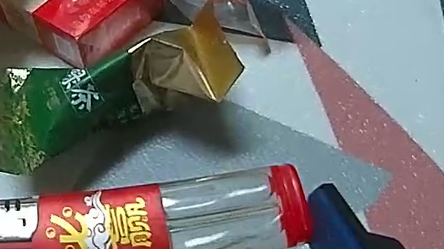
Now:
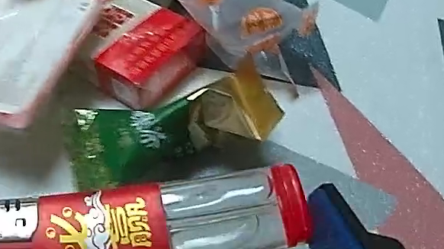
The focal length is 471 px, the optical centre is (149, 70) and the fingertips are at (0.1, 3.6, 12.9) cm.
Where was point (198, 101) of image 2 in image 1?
[141, 54]
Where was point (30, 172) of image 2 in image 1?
out of view
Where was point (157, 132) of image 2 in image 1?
[89, 91]
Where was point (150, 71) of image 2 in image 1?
[95, 25]
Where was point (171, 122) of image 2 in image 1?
[106, 79]
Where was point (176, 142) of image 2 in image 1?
[116, 104]
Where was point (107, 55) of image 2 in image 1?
[48, 9]
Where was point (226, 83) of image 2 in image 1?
[178, 34]
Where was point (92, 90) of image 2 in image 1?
[32, 48]
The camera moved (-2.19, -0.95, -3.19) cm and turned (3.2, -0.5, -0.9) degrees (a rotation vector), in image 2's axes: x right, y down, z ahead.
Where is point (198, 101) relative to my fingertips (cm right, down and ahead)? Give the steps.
Same point in image 1: (141, 54)
Lens distortion: small
Corrected for the turn = (141, 54) rotated by (-3.2, 0.5, 0.9) degrees = (145, 80)
Shift in x = 145 - 198 = -53 px
Pixels from centre = 145 - 149 = -4 px
Depth = (focal length * move right - pixels from centre * move ahead) / shift = (471 * (-2.19) - (-4) * (-3.19)) / (-53) = (-1031.49 - 12.76) / (-53) = -1044.25 / (-53) = 19.7 cm
Right of the camera = (x - centre x) * depth / focal length = (198 - 149) * 19.7 / 471 = 2.0 cm
Down from the camera = (y - centre y) * depth / focal length = (101 - 70) * 19.7 / 471 = 1.3 cm
Offset = (right, down, depth) - fingertips = (2.0, 1.3, 19.7) - (0.1, 3.6, 12.9) = (1.9, -2.3, 6.8) cm
Would the fingertips close on that exact spot? no
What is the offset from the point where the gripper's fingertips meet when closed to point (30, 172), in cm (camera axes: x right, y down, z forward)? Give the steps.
Same point in image 1: out of view, so can't triangulate
Estimated depth: about 22.3 cm
Right of the camera: about -5.8 cm
Down from the camera: about 5.0 cm
Offset = (right, down, depth) - fingertips = (-5.8, 5.0, 22.3) - (0.1, 3.6, 12.9) = (-5.9, 1.4, 9.4) cm
Would the fingertips close on that exact spot? no
